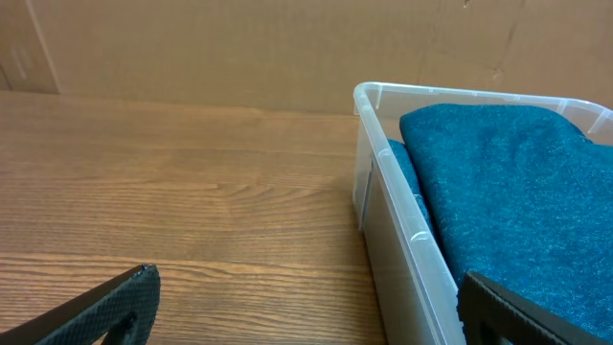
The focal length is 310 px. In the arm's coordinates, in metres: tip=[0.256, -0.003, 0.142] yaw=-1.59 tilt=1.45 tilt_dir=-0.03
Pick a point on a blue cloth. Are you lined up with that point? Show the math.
Blue cloth: pixel (515, 175)
Going straight down, the gripper lands: below the image
Gap right in the image ≈ 0.147 m
Gap up in the image ≈ 0.118 m
Image right, in the arm's axes = (cos(yaw), sin(yaw)) = (cos(-1.59), sin(-1.59)) = (-0.019, -1.000)
Image up, in the arm's axes = (-sin(yaw), cos(yaw)) = (1.000, -0.019)
Move = gap right * image right + gap up * image up = 0.147 * (-0.019, -1.000) + 0.118 * (1.000, -0.019) = (0.115, -0.149) m
New position = tip + move = (0.256, -0.003) + (0.115, -0.149) = (0.371, -0.152) m
Length of the move = sqrt(0.115^2 + (-0.149)^2) = 0.188 m
Lined up (within 0.02 m)? 0.188 >= 0.02, so no
